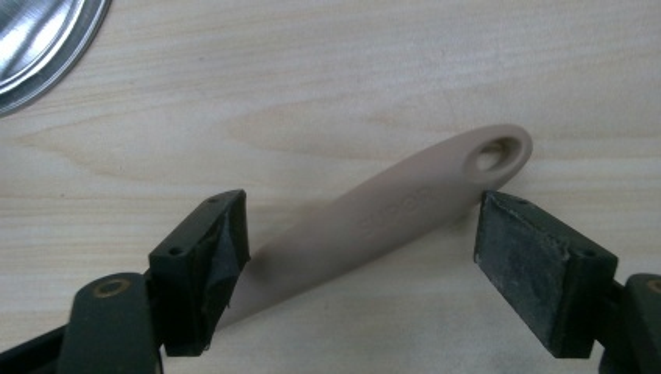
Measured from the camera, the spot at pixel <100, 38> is 0.132 metres away.
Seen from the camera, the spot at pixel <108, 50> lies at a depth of 0.132 metres.
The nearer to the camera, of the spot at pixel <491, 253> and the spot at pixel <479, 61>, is the spot at pixel <491, 253>.
